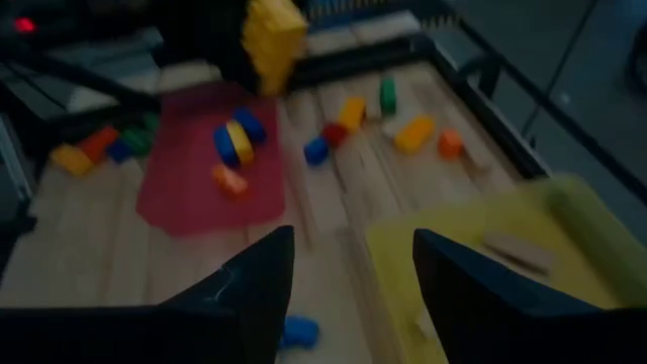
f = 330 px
Q1. Sideways adjustment for the small blue brick located at (315, 151)? (in inches) A rough figure will do.
A1. 1 inch left

Q2. Relative to the hand, does the small orange brick located at (450, 142) fall on the left or right?
A2. right

Q3. Is the small blue brick located at (315, 151) beyond where the jaws end up after a 10 inches advance along their pointing direction? (yes/no)
A3. yes

